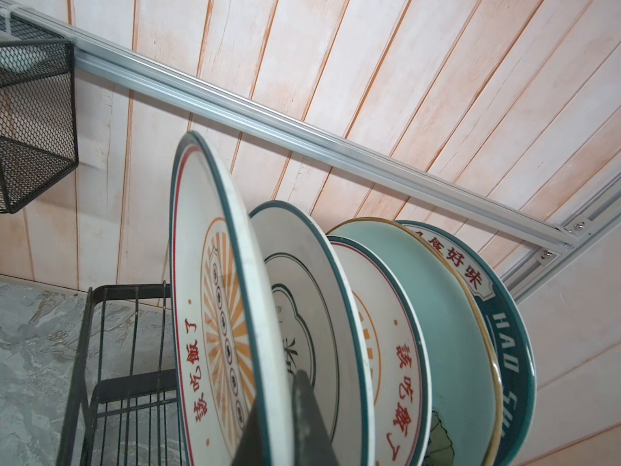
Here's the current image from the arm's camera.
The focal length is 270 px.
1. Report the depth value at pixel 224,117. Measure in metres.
It's roughly 0.31 m from the lens.
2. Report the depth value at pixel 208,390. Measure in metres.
It's roughly 0.18 m from the lens.
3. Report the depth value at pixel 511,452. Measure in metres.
It's roughly 0.18 m from the lens.
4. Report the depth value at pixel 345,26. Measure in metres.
It's roughly 0.32 m from the lens.
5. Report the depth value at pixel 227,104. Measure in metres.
It's roughly 0.31 m from the lens.
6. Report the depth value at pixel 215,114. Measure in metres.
It's roughly 0.31 m from the lens.
